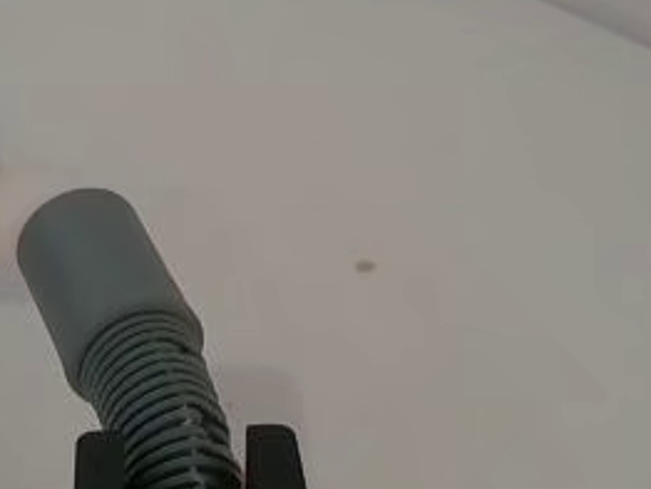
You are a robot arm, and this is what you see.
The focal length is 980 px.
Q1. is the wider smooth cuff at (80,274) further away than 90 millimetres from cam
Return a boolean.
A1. true

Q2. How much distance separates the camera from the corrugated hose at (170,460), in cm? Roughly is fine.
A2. 17 centimetres

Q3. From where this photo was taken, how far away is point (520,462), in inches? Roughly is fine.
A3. 9 inches

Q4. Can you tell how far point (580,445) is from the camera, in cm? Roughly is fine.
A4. 24 centimetres

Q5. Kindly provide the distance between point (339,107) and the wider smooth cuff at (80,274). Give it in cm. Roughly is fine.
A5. 13 centimetres

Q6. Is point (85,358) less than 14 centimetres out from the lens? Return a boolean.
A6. false

